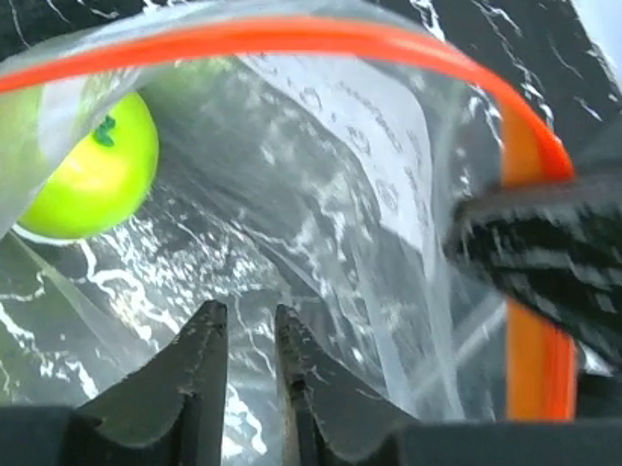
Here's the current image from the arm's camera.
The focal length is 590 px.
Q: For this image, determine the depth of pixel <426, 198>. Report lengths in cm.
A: 39.8 cm
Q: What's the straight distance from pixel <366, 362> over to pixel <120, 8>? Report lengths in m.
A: 0.255 m
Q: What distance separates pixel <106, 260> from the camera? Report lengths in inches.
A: 12.2 in
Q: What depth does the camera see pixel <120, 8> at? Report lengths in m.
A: 0.312 m
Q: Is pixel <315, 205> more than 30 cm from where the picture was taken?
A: yes
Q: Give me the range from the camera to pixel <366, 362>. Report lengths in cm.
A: 37.8 cm
